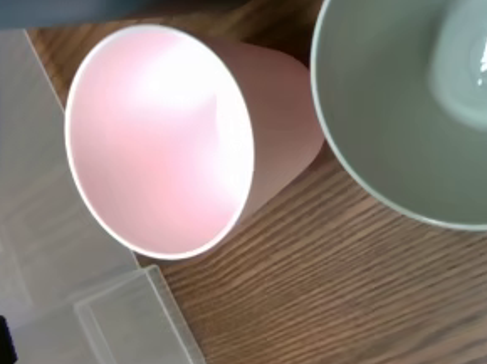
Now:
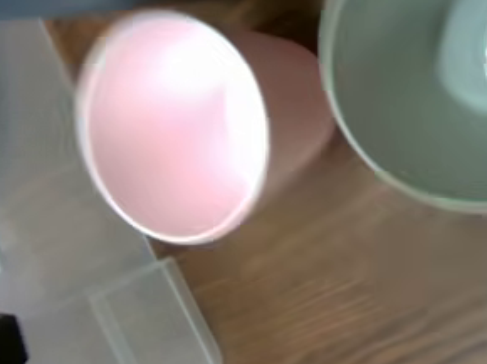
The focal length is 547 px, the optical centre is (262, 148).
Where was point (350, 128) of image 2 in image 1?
[336, 142]
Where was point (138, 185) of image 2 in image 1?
[124, 198]
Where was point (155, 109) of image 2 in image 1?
[142, 121]
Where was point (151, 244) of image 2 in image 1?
[136, 255]
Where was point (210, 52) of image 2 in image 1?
[197, 64]
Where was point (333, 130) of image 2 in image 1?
[322, 143]
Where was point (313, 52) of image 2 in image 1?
[304, 64]
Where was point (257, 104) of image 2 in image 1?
[244, 117]
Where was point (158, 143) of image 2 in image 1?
[145, 155]
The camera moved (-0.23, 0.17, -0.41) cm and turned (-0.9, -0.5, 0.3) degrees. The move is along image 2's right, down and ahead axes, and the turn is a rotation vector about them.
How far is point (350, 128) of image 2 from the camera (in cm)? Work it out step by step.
Same point in image 1: (336, 142)
Lens distortion: small
Corrected for the turn = (336, 142) rotated by (0.9, 0.5, -0.3) degrees = (341, 133)
Shift in x = 341 - 350 = -9 px, too small to triangulate
Depth ≈ 14.5 cm
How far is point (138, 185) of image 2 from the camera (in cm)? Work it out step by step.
Same point in image 1: (124, 198)
Lens distortion: small
Corrected for the turn = (124, 198) rotated by (0.9, 0.5, -0.3) degrees = (129, 190)
Shift in x = 129 - 138 = -9 px, too small to triangulate
Depth ≈ 19.9 cm
